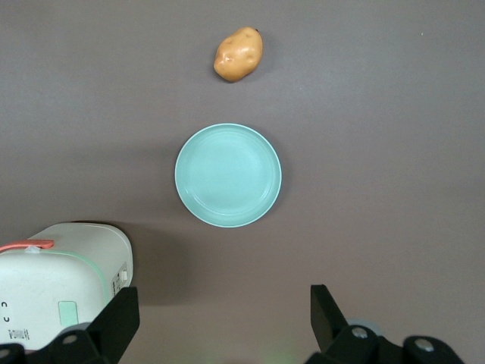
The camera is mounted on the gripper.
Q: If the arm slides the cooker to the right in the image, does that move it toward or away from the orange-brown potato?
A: toward
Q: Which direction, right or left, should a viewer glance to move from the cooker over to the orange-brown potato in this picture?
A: right
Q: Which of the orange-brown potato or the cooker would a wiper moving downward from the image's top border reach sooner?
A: the orange-brown potato
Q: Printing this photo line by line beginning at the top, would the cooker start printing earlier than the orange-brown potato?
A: no
